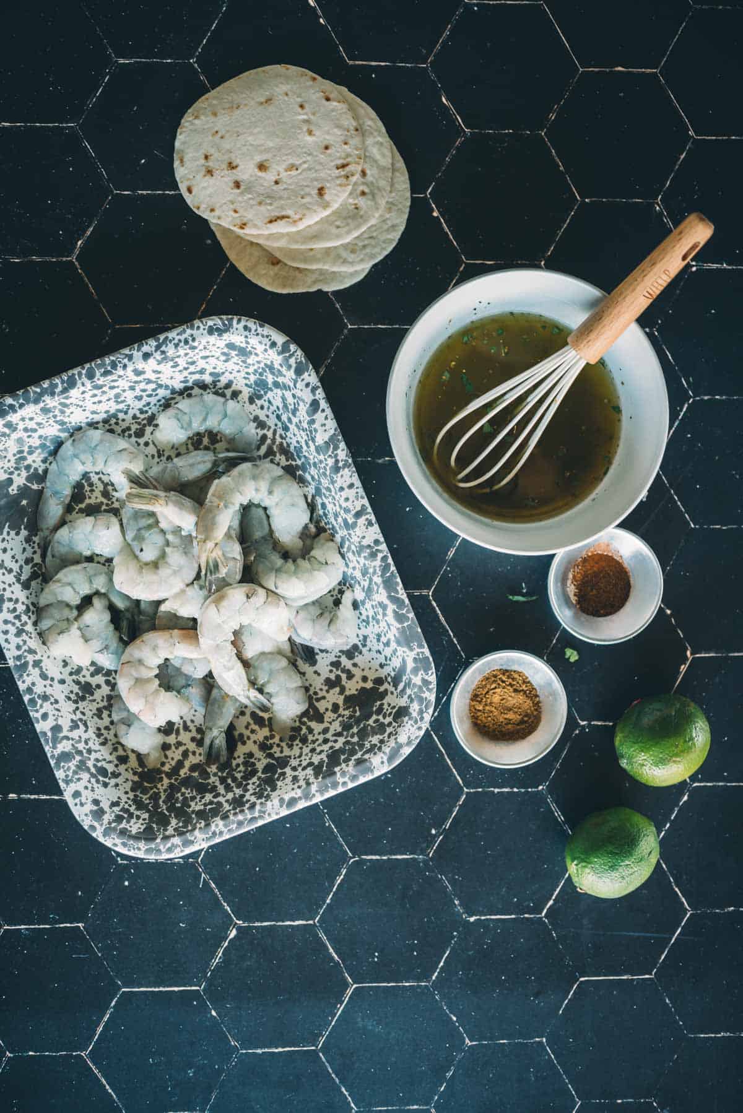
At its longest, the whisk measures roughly 19.8 centimeters.
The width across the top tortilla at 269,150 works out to 11.9 centimeters.
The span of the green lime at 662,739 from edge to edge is 5.7 centimeters.
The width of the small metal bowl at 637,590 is 6.9 centimeters.
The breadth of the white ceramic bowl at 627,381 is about 16.5 centimeters.
